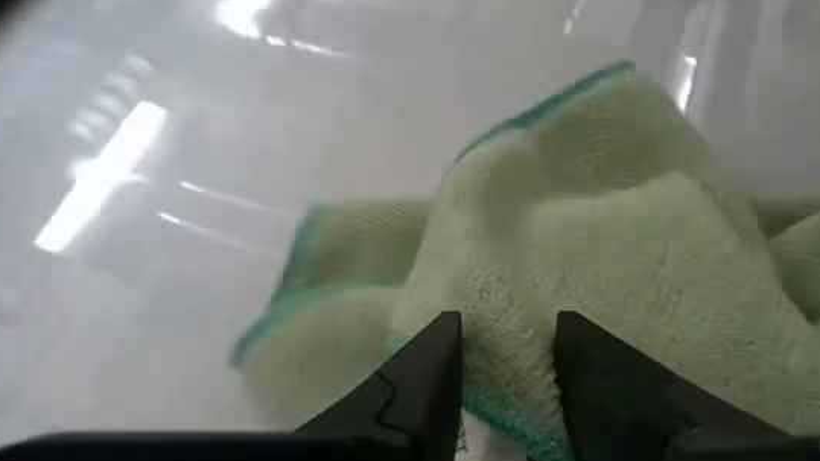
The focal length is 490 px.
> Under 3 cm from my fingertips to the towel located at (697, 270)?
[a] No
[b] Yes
a
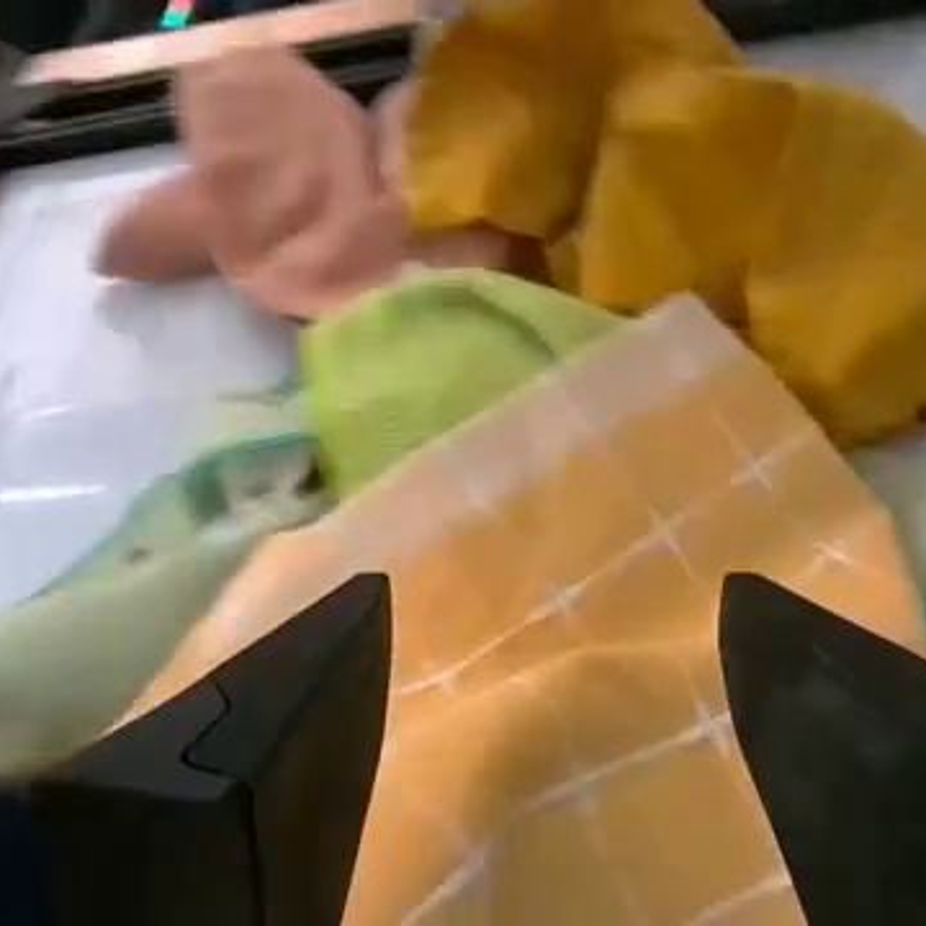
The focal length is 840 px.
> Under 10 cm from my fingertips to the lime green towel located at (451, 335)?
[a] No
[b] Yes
a
